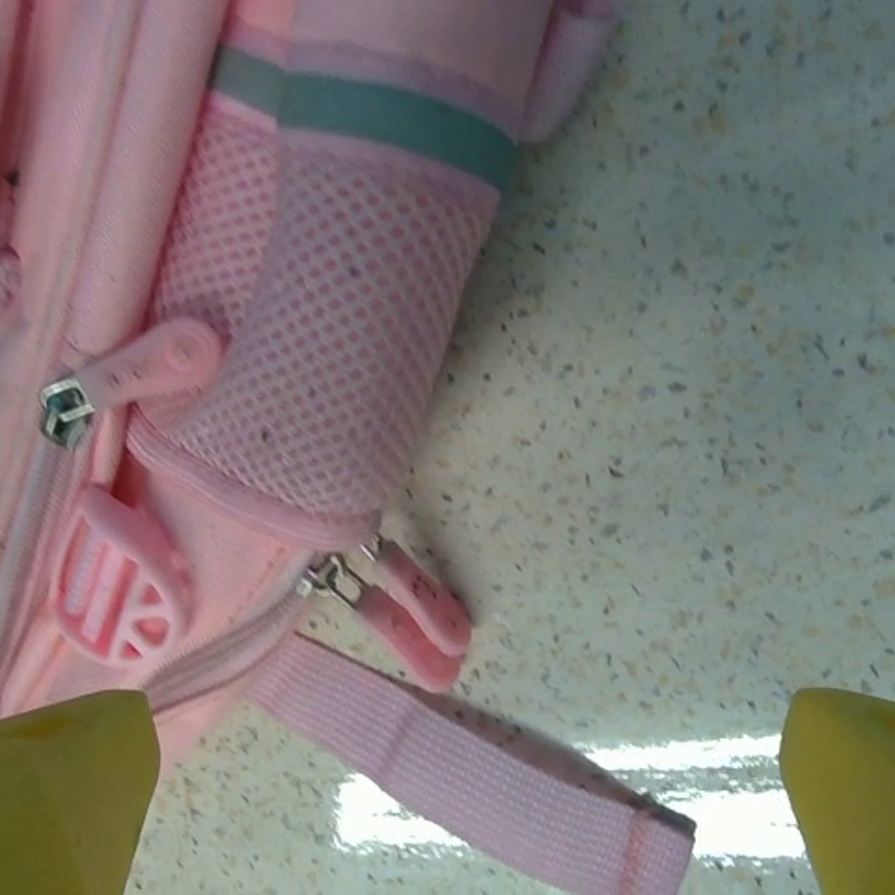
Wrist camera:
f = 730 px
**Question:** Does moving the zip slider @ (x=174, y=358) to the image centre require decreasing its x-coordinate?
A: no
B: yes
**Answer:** A

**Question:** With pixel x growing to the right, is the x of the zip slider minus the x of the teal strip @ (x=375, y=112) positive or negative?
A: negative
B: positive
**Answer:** A

